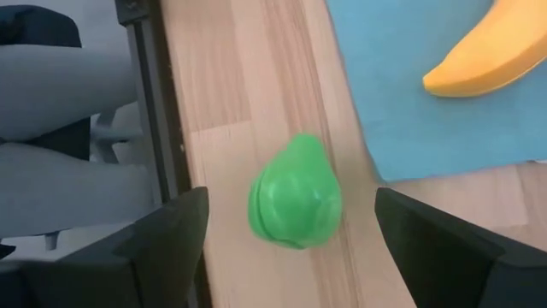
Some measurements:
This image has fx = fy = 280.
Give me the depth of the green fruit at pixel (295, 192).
13 centimetres from the camera.
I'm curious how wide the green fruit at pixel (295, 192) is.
Probably around 4 centimetres.
